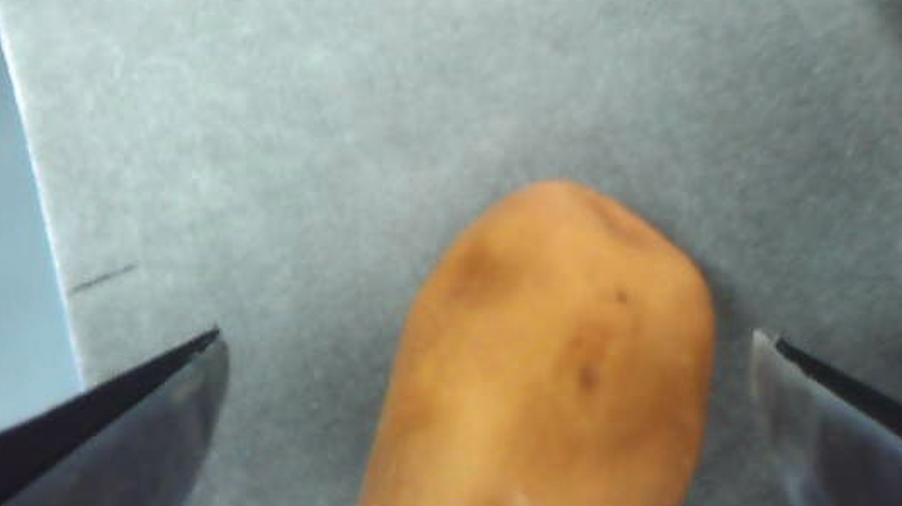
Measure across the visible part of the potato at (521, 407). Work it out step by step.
Real span ~ 5.5 cm
Opposite edges: (393, 374), (699, 454)
Span in the image = sqrt((699 - 393)**2 + (454 - 374)**2) = 316 px
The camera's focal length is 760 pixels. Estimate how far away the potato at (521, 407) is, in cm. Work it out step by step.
Distance from the camera = focal length * real span / span in the image = 760 * 5.5 / 316 = 13.2 cm
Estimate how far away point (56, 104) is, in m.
0.220
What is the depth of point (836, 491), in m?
0.109
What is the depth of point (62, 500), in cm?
8.5
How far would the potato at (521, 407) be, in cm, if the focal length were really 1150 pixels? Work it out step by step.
Distance from the camera = focal length * real span / span in the image = 1150 * 5.5 / 316 = 20.0 cm
